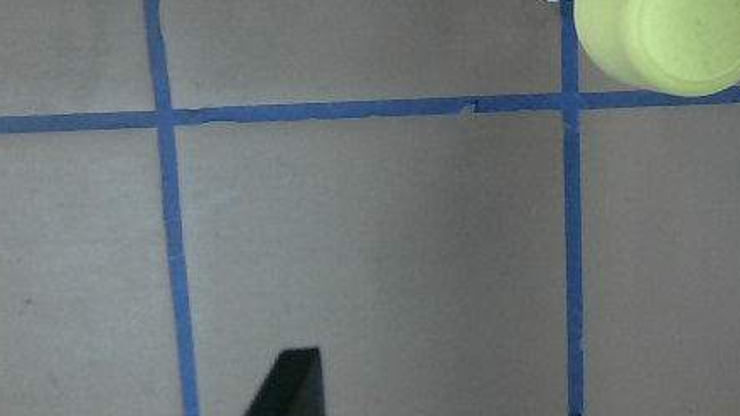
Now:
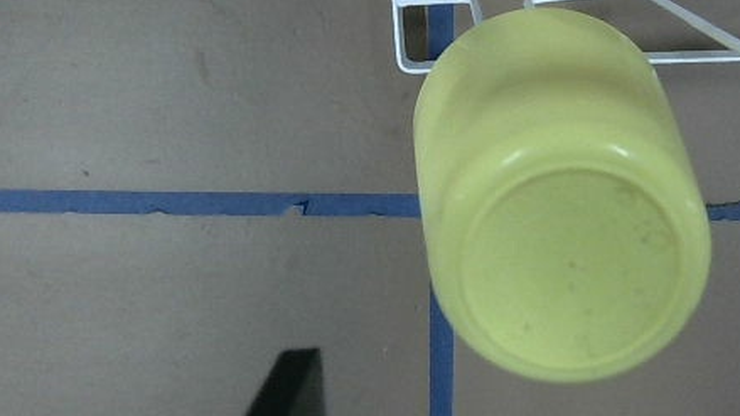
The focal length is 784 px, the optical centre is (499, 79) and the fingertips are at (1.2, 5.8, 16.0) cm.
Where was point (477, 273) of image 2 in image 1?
[648, 27]
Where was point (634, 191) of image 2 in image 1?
out of view
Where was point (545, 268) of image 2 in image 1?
[683, 25]
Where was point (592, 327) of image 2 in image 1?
[711, 56]
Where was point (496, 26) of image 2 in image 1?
out of view
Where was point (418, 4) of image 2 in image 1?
out of view
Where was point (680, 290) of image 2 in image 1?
out of view
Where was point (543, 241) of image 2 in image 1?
[682, 9]
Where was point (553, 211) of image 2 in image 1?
out of view
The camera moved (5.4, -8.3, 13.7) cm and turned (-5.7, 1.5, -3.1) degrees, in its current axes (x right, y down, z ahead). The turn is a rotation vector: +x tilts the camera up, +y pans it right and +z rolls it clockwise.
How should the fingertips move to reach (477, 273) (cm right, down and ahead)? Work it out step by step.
Match in image 1: (648, 27)
Lens distortion: small
With the camera's turn undone = (648, 27) rotated by (5.7, -1.5, 3.1) degrees = (633, -44)
Disparity in y = -44 − 273 = -317 px
Pixels from centre = -44 − 79 = -123 px
Depth = (focal length × move down − pixels from centre × move ahead) ÷ disparity = (784 × (-8.3) − (-123) × 13.7) ÷ (-317) = (-6507.2 − (-1685.1)) ÷ (-317) = -4822.1 ÷ (-317) = 15.2 cm
Right of the camera = (x − centre x) × depth ÷ focal length = (477 − 499) × 15.2 ÷ 784 = -0.4 cm
Down from the camera = (y − centre y) × depth ÷ focal length = (273 − 79) × 15.2 ÷ 784 = 3.8 cm
Offset = (right, down, depth) − fingertips = (-0.4, 3.8, 15.2) − (1.2, 5.8, 16.0) = (-1.6, -2.0, -0.8) cm
Between the fingers? no
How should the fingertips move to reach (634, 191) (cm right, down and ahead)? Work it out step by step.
Match in image 1: out of view, so can't triangulate
Depth by eye ≈ 15.0 cm
Right of the camera = (x − centre x) × depth ÷ focal length = (634 − 499) × 15.0 ÷ 784 = 2.6 cm
Down from the camera = (y − centre y) × depth ÷ focal length = (191 − 79) × 15.0 ÷ 784 = 2.1 cm
Offset = (right, down, depth) − fingertips = (2.6, 2.1, 15.0) − (1.2, 5.8, 16.0) = (1.4, -3.7, -1.0) cm
Between the fingers? no
